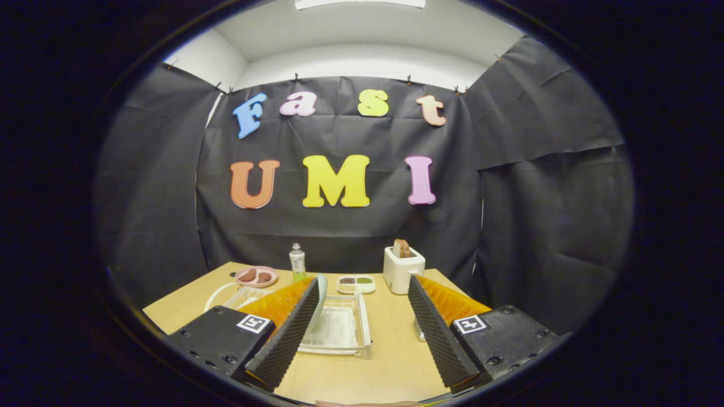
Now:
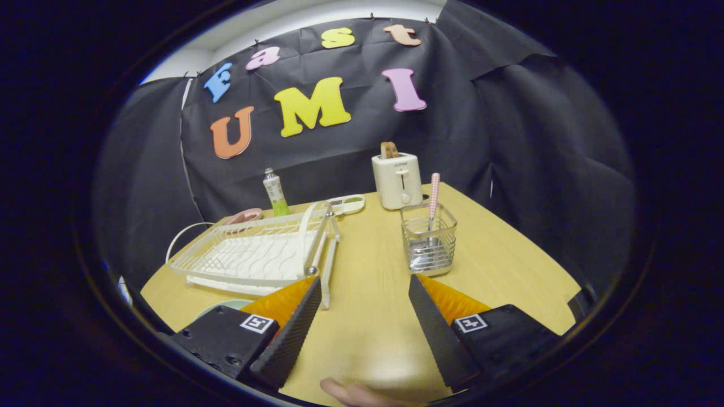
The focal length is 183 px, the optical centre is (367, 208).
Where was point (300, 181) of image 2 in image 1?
[314, 252]
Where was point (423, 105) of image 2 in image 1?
[432, 199]
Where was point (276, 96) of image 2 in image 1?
[304, 160]
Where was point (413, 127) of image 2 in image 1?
[420, 217]
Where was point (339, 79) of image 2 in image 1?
[367, 159]
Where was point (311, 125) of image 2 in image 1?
[332, 202]
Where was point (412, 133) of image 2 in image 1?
[418, 223]
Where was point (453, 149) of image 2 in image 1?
[448, 238]
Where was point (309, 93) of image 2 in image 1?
[336, 167]
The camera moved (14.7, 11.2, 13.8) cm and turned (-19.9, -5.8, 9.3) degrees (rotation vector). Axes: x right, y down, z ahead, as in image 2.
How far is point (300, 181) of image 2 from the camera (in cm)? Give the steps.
In image 1: (314, 252)
Lens distortion: too large to triangulate
Estimated depth ≈ 81.6 cm
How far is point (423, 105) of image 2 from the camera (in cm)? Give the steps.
In image 1: (432, 199)
Lens distortion: too large to triangulate
Estimated depth ≈ 69.5 cm
